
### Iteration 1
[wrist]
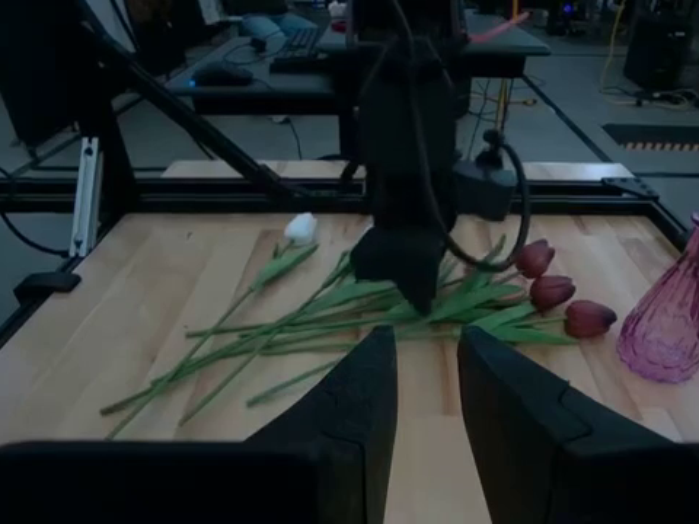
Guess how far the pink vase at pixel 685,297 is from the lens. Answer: 14.1 inches
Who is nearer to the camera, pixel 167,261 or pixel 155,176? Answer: pixel 167,261
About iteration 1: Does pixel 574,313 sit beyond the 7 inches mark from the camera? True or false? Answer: true
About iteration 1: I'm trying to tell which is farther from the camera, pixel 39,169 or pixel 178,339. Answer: pixel 39,169

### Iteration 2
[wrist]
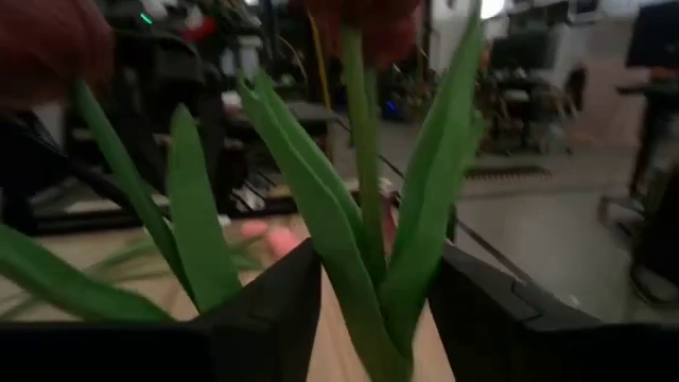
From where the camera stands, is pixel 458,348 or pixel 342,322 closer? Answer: pixel 458,348
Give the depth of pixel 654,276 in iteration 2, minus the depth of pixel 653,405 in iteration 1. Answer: 57.4 inches
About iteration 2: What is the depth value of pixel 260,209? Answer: 27.4 inches

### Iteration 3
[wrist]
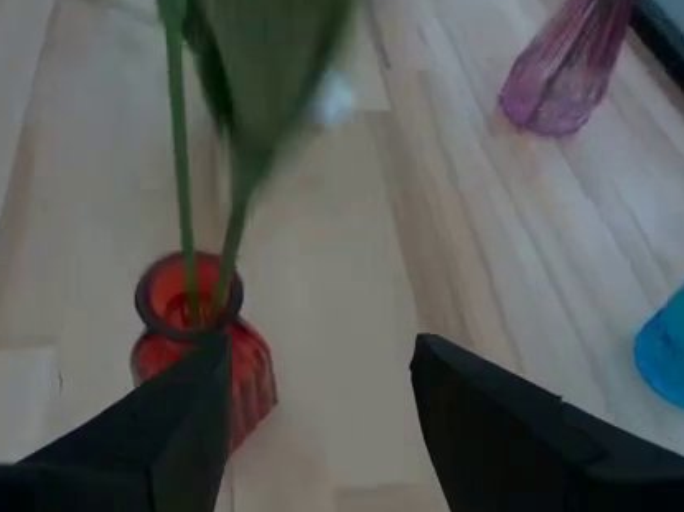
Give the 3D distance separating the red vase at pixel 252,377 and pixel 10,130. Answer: 10.8 inches
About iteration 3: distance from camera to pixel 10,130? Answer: 13.8 inches
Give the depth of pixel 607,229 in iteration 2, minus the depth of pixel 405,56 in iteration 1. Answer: 85.5 inches
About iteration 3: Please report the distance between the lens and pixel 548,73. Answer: 15.7 inches
